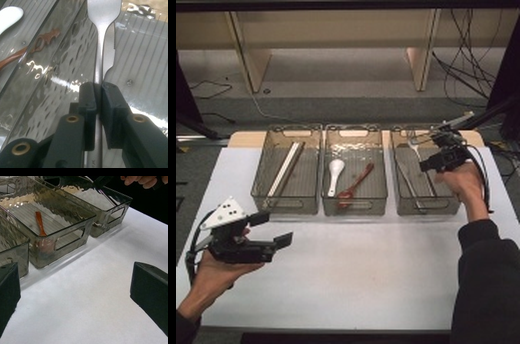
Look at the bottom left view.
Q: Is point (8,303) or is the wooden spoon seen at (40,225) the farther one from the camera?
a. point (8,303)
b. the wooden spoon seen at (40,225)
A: b
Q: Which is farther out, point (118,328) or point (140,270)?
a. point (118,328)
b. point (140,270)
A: a
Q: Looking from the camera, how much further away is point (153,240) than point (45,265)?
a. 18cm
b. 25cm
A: a
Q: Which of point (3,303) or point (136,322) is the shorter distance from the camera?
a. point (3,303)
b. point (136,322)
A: a
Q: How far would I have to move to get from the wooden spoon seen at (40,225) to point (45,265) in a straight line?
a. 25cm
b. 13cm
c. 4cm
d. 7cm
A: b
